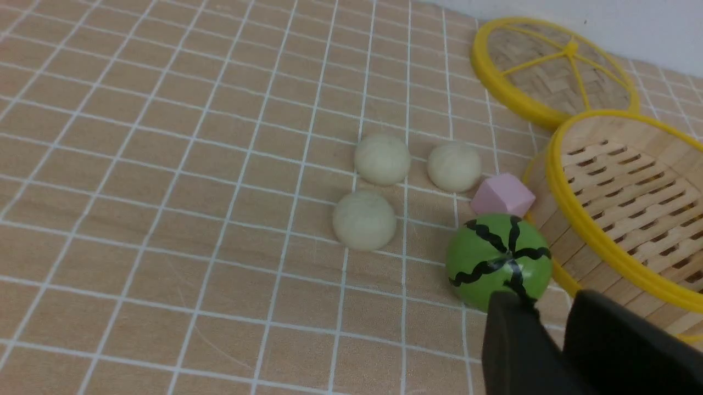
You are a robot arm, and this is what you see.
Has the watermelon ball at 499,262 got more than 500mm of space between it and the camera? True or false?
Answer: False.
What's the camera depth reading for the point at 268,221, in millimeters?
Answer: 392mm.
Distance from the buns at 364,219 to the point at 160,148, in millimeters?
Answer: 183mm.
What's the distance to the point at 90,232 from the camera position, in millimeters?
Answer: 350mm.
